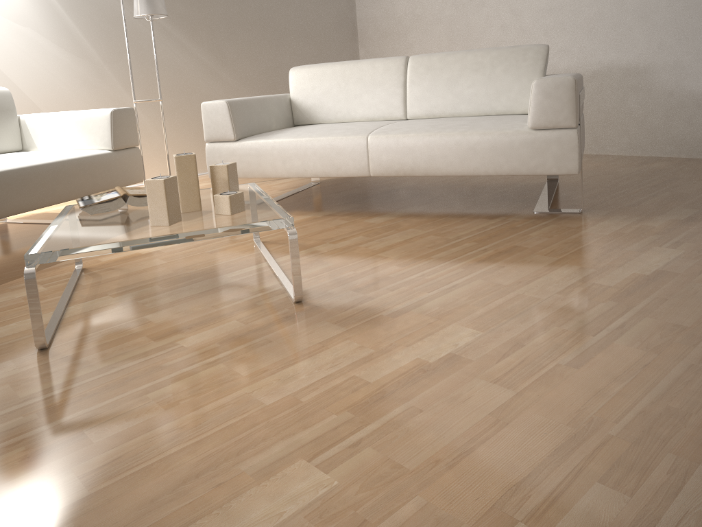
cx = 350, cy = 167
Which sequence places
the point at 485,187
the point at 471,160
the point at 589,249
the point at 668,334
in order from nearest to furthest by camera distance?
the point at 668,334 < the point at 589,249 < the point at 471,160 < the point at 485,187

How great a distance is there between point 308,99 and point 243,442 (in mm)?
2537

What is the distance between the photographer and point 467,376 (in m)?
1.24

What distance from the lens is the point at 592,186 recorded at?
3070 mm

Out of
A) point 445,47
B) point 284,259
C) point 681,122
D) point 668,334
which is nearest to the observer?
point 668,334

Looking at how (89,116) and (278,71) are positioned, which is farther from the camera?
(278,71)

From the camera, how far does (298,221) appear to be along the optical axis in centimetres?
279

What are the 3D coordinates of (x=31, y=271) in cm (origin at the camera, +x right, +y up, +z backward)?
(-80, -26, -151)

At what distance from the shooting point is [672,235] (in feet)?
6.96

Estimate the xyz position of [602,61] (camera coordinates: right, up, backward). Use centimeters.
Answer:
(168, 71, -400)

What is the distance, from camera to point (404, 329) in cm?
150

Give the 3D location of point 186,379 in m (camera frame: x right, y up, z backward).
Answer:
(-0.36, -0.47, -1.32)

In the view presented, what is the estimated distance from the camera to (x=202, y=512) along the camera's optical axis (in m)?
0.90

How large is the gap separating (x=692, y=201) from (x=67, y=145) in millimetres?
2949

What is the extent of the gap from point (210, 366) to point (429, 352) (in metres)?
0.50

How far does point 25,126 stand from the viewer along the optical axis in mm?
3146

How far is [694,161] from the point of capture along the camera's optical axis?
3.56 meters

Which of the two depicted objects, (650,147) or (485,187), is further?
(650,147)

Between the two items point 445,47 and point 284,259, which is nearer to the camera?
point 284,259

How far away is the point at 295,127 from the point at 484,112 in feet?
3.32

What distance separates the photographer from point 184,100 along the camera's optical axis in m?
4.50

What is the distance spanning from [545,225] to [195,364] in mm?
1518

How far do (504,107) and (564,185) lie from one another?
1.77 feet
